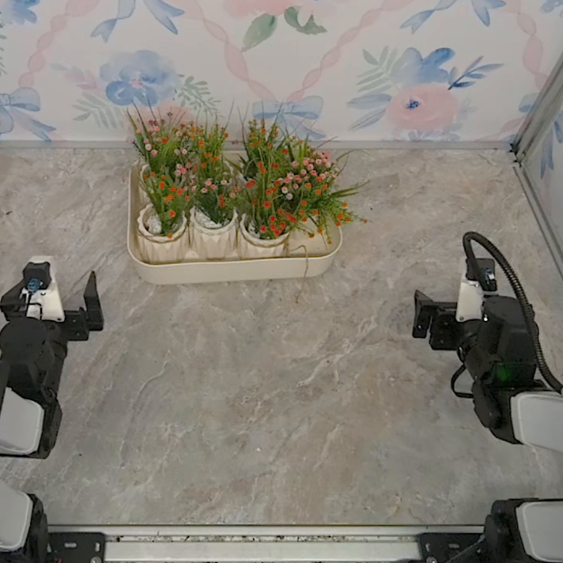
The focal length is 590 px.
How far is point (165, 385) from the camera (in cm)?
91.4
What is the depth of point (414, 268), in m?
1.05
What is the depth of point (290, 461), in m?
0.84
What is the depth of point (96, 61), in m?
1.11
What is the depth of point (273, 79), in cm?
115.2
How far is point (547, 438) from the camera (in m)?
0.62
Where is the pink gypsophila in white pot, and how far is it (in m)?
(161, 143), 1.001 m
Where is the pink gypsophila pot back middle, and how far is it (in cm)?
(215, 213), 101.7 cm
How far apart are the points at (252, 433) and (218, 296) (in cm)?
23.6
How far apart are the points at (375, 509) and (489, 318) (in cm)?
30.8
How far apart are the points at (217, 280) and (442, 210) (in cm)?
46.4
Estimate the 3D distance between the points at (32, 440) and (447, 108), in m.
0.99
